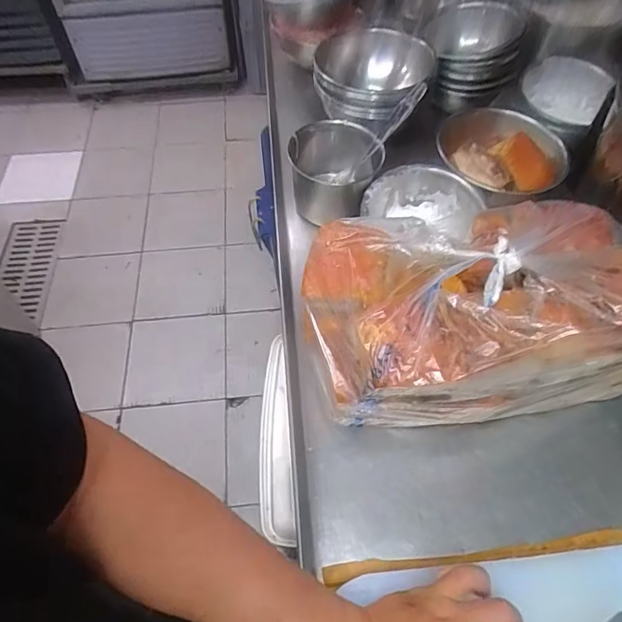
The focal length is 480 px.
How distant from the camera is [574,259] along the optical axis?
0.40 meters

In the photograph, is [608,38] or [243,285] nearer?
[608,38]

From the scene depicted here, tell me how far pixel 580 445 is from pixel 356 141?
0.44m

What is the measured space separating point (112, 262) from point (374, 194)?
1.34m

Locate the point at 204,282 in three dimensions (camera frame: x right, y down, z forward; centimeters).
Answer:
(-37.1, -10.0, 166.0)

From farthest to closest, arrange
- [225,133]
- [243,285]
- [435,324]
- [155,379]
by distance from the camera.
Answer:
[225,133] → [243,285] → [155,379] → [435,324]

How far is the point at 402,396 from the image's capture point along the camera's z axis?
0.38 meters

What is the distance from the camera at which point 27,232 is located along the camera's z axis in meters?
1.83

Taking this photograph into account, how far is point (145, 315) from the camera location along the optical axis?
1560 mm

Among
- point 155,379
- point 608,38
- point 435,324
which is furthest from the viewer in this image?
point 155,379

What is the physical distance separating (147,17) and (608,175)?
239.2 cm

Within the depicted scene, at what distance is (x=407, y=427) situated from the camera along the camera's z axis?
19.34 inches

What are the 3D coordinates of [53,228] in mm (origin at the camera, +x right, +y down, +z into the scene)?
(-987, -316, 1827)

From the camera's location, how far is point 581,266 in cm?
40.4

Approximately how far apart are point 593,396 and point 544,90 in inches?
21.34

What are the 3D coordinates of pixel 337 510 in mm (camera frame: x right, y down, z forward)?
(25, 187, 446)

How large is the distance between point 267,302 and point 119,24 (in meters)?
1.61

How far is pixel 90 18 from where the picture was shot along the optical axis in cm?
215.9

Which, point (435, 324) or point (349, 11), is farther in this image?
point (349, 11)

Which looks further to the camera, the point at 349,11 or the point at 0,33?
the point at 0,33

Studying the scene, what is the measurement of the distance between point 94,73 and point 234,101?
72.6cm

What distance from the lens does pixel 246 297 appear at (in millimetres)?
1612

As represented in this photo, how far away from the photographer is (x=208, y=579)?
30.2 centimetres
